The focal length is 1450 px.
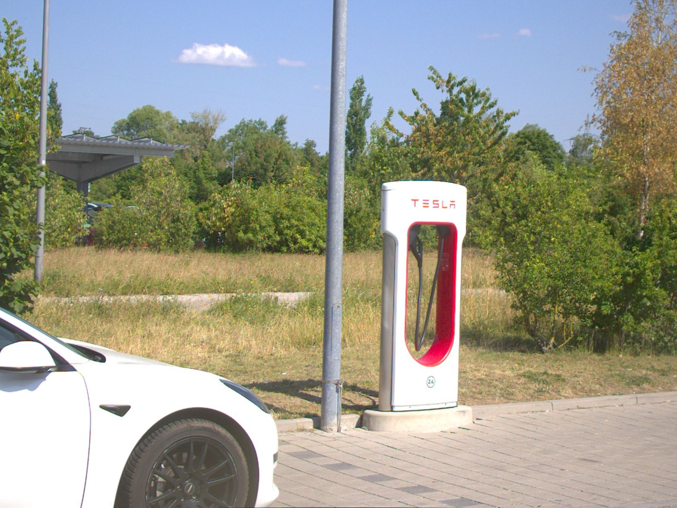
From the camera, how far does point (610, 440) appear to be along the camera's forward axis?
10.7 metres

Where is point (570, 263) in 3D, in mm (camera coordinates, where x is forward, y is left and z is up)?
(14446, -2311, -94)

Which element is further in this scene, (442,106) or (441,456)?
(442,106)

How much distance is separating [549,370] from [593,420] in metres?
2.13

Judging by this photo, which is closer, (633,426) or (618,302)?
(633,426)

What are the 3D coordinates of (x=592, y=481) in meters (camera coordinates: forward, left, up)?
(9.18, -1.60, -1.43)

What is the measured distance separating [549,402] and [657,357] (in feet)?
12.6

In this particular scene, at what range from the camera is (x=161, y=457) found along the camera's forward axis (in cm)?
672

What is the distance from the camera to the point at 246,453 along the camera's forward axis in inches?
273

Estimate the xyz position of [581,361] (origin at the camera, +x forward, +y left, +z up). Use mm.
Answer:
(14635, -2446, -1077)

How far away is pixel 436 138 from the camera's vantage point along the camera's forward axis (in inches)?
1685

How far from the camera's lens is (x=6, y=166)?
38.6 ft

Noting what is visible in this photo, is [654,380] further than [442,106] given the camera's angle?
No

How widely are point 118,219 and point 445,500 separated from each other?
26.5 meters

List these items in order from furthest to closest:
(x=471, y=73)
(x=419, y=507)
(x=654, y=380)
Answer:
(x=471, y=73) > (x=654, y=380) > (x=419, y=507)

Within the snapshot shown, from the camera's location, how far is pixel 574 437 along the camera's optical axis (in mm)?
10795

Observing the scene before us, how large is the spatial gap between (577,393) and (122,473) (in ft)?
21.5

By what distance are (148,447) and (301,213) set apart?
30476 millimetres

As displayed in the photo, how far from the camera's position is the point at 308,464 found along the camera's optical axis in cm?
937

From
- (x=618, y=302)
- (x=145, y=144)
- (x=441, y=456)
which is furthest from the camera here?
(x=145, y=144)

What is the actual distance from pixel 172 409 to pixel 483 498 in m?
2.56

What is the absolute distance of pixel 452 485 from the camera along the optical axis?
8.85m

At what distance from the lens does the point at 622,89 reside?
119ft
